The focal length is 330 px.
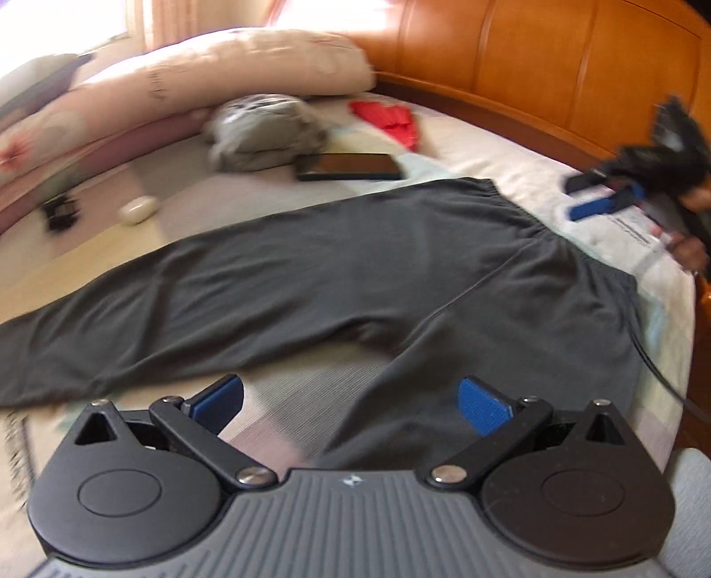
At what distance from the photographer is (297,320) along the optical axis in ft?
0.861

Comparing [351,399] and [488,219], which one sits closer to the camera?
[351,399]

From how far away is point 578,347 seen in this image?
24.7 centimetres

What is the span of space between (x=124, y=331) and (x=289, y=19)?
1422mm

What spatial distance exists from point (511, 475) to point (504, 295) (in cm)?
24.6

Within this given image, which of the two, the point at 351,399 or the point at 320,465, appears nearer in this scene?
the point at 320,465

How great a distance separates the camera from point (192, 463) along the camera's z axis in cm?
6.1

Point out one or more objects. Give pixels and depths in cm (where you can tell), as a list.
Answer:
- black phone (351,167): 45.7 cm
- black clip (60,214)
- wooden headboard (556,67): 48.4 cm
- red fan (391,118): 60.8 cm
- grey bundled cloth (262,129): 42.4 cm

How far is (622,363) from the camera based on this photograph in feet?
0.766

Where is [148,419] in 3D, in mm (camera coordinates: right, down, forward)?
(-64, 37, 85)

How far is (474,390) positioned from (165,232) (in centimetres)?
37.2

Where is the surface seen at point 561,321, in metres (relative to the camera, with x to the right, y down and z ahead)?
(0.194, 0.020, 0.264)

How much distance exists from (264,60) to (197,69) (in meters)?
0.158

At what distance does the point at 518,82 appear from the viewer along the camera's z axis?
0.571m

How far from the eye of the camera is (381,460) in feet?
0.581

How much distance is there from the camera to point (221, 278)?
29.5 cm

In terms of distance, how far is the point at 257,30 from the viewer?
618mm

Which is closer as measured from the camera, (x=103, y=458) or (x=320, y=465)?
(x=103, y=458)
